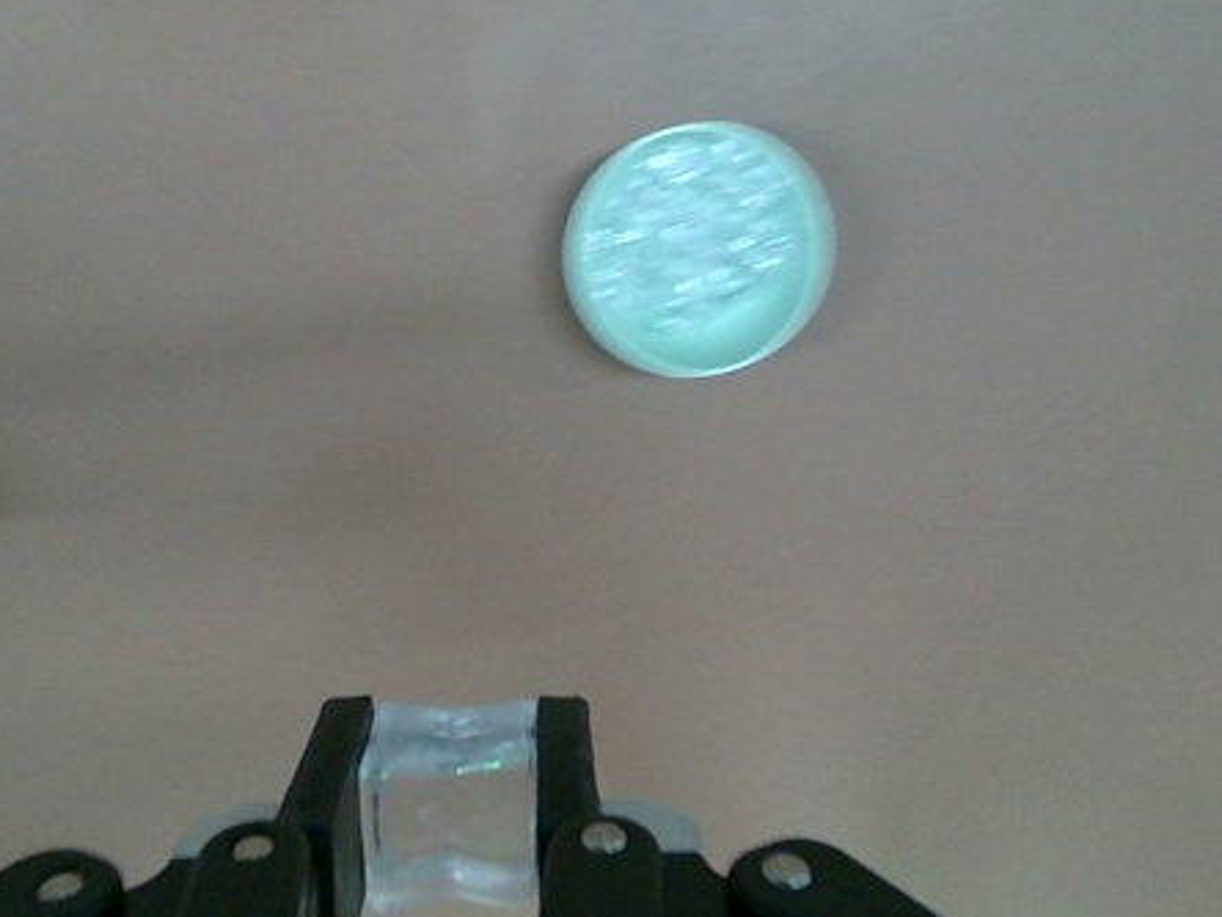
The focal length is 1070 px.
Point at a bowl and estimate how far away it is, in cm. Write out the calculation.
Position in the image: (700, 243)
Edges: (562, 250), (835, 250)
Apparent size = 835 - 562 = 273 px
Real size ≈ 14.5 cm
Distance = focal length × real size / apparent size = 1070 × 14.5 / 273 = 56.8 cm
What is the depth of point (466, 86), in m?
0.60
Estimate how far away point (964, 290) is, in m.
0.61
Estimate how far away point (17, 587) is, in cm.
67.4
